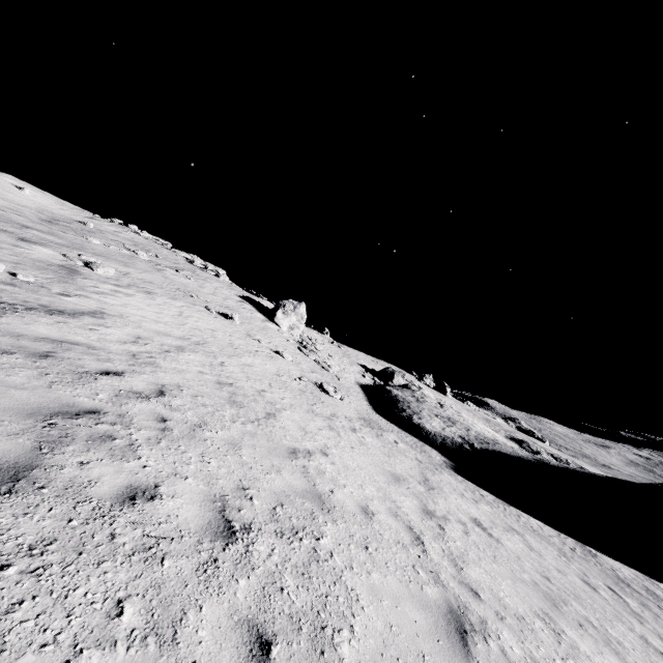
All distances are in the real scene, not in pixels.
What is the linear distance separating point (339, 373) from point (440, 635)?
23929 mm

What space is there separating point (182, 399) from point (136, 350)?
10.8 feet

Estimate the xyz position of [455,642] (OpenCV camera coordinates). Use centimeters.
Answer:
(142, 357, 380)

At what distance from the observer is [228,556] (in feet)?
11.3

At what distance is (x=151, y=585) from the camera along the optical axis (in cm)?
274

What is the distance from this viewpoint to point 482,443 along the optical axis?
70.0ft

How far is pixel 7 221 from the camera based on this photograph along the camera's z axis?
17.2m

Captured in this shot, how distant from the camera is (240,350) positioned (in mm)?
16781

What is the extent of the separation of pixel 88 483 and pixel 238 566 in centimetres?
183

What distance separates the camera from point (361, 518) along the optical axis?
5852mm

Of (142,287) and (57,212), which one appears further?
(57,212)

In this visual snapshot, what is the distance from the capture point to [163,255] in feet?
105

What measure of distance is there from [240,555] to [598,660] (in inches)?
233

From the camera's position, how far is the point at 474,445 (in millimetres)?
21000

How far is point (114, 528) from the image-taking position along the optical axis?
3127mm

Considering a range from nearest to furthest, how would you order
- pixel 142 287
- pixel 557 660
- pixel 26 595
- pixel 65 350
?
pixel 26 595, pixel 557 660, pixel 65 350, pixel 142 287

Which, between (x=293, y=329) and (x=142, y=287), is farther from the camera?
(x=293, y=329)

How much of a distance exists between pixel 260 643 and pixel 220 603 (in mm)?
467

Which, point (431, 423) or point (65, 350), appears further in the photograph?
point (431, 423)

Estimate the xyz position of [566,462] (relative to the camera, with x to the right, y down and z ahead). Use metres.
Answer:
(23.67, 13.22, 33.44)

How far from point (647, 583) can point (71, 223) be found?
4211 centimetres

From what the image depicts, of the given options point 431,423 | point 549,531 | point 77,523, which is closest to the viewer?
point 77,523

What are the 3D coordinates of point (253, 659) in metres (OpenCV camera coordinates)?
(-0.60, 2.51, 2.54)
